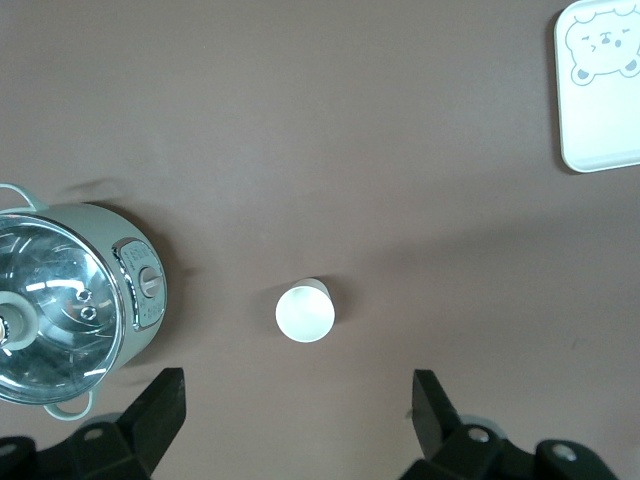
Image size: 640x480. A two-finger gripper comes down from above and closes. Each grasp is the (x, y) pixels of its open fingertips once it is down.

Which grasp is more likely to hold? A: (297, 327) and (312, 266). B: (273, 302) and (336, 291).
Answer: B

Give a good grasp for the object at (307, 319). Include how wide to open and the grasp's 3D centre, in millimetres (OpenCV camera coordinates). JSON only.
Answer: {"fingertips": [[274, 299], [338, 316]], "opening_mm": 90, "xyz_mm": [-23, 87, 531]}

